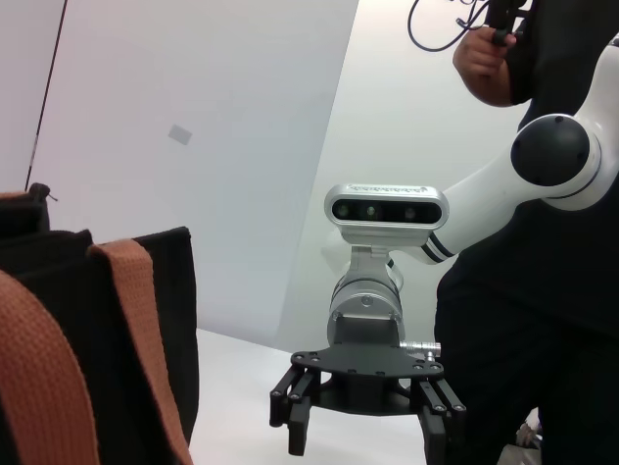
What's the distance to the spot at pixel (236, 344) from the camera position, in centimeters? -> 87.5 cm
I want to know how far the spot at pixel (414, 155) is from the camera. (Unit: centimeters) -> 180.7 cm
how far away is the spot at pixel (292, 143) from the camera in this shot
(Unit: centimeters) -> 90.2 cm
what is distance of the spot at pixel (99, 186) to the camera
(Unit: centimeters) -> 88.9 cm
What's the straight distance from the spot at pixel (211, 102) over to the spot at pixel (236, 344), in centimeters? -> 35.9 cm
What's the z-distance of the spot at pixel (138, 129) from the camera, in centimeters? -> 88.1 cm
